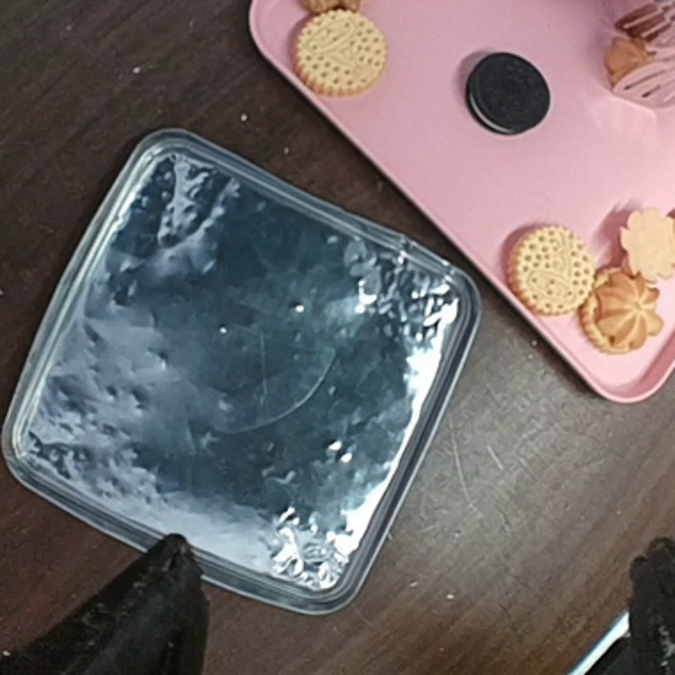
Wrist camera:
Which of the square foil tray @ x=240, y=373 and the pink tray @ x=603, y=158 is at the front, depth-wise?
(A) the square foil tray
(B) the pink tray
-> A
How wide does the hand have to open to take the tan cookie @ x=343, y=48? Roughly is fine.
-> 2 in
